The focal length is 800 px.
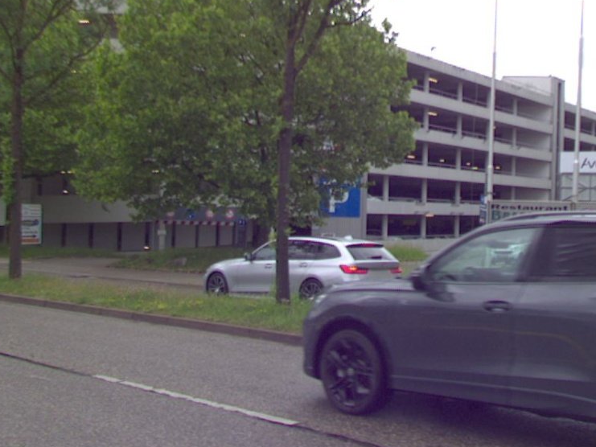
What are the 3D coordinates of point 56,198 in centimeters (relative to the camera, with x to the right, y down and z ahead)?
(-1465, -156, 5060)

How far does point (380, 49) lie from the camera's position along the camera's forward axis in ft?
103

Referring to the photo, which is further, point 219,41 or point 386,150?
point 386,150

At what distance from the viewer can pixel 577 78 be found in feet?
57.9

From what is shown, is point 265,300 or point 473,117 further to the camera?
point 473,117

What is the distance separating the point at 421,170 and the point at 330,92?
37445mm

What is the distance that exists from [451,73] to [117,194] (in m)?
42.4

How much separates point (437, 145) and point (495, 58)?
46.7m

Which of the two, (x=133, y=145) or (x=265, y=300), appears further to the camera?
(x=133, y=145)

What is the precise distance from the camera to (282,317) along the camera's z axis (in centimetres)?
1214

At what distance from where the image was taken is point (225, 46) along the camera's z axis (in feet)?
87.7

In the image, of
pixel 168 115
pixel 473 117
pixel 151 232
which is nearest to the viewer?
pixel 168 115

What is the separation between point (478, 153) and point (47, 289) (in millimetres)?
58047

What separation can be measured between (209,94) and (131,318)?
643 inches

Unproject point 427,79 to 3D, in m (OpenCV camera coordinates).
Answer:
(10.82, -11.70, 65.80)

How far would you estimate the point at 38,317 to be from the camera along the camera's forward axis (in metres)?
14.5

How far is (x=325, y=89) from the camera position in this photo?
26.8 meters

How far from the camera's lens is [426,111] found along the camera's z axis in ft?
216

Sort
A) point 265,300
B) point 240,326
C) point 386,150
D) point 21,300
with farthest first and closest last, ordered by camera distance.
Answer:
point 386,150
point 21,300
point 265,300
point 240,326

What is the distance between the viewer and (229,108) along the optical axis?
87.7 feet

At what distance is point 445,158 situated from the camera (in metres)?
77.8

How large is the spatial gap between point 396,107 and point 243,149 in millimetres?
8317

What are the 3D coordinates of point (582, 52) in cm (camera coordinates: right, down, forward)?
(655, -381, 1784)
